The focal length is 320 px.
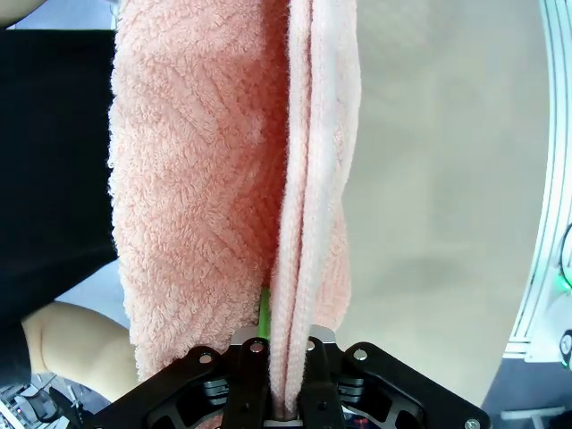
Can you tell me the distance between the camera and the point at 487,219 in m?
0.43

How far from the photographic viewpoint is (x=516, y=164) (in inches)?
15.49

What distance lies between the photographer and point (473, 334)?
0.47m

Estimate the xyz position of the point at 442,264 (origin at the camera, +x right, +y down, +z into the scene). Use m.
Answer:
(0.248, 0.070, 0.465)

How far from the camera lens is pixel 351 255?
509 mm

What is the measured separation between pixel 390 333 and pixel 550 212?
41.7 centimetres

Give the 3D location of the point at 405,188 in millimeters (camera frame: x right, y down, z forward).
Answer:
(180, -48, 460)

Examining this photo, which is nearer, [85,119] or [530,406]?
[85,119]

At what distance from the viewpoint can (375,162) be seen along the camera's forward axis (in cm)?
46.5

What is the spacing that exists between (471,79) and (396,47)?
0.399 ft

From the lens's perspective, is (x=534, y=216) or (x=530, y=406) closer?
(x=534, y=216)

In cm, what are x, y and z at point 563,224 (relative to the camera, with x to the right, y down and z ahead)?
(57.9, 0.9, 49.4)

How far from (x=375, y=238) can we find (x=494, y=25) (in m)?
0.39

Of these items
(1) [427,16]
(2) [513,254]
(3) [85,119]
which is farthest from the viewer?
(2) [513,254]

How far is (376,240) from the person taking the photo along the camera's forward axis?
492 mm

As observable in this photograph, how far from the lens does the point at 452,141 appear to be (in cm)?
42.1

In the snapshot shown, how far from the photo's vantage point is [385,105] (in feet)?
1.45

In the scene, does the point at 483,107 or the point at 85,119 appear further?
the point at 483,107

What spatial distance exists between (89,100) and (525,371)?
2070mm

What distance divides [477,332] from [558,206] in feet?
1.04

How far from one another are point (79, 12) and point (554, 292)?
9.444ft

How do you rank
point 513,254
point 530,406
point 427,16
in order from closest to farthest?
point 427,16
point 513,254
point 530,406

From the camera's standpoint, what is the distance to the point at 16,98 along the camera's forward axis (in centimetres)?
25.4
